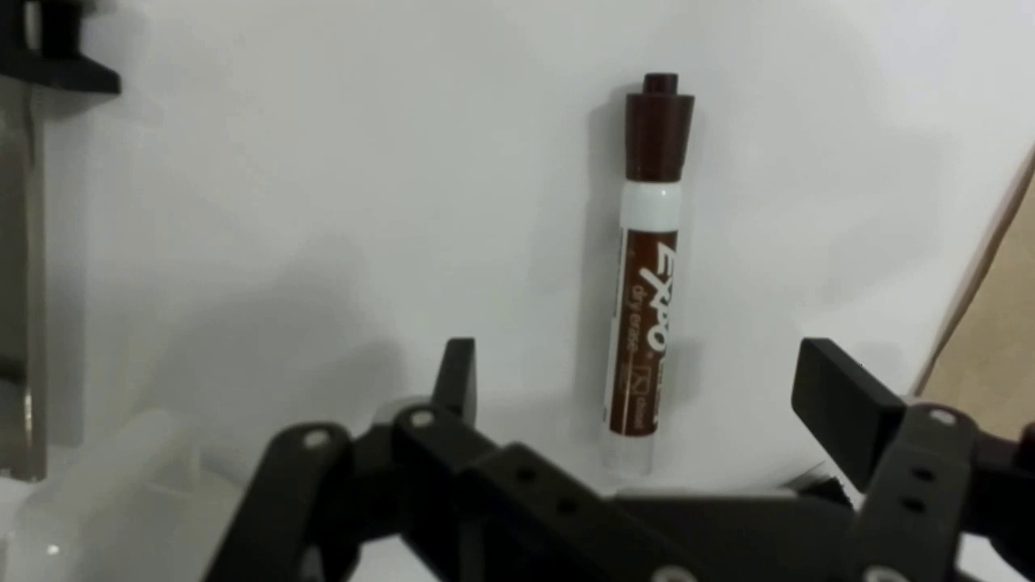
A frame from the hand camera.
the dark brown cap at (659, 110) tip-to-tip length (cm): 2.9
